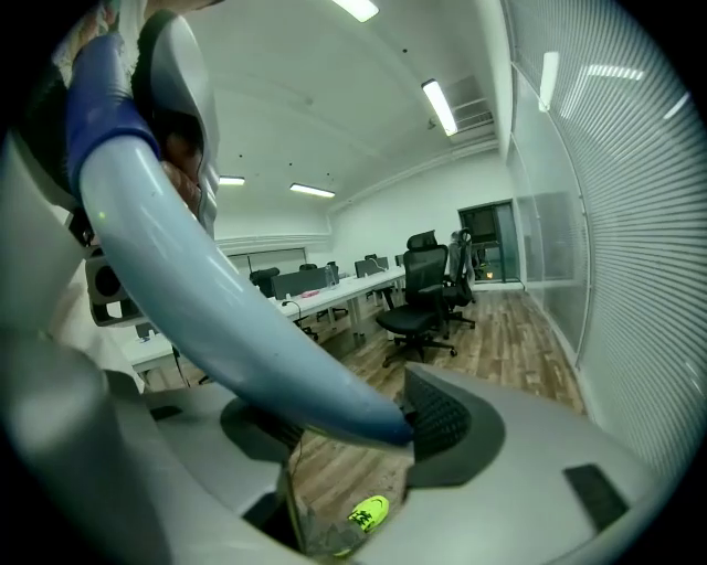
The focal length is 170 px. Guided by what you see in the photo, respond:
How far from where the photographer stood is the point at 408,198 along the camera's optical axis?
3.793m

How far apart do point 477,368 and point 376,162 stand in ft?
14.998

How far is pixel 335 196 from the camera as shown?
16.285 feet

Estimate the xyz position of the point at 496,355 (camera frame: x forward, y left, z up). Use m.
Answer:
(1.193, -1.286, -0.670)

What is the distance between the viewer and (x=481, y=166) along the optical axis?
2.584 meters

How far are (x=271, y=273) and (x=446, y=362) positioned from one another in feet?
8.891

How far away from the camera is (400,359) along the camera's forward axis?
1.581 m

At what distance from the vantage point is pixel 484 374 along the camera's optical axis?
1.043 meters

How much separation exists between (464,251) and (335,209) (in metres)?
4.430

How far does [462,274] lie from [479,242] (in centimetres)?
244.6

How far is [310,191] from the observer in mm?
3558

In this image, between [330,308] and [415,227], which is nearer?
[330,308]

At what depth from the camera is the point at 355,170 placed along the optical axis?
3892 millimetres

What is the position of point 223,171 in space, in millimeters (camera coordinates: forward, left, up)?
(2572, 2830, 2380)

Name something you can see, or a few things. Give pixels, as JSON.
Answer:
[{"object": "pale pole", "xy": [221, 321]}]

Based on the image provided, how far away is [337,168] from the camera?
369.8cm

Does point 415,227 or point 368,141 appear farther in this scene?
point 415,227

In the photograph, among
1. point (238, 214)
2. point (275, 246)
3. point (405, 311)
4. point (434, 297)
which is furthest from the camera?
point (275, 246)
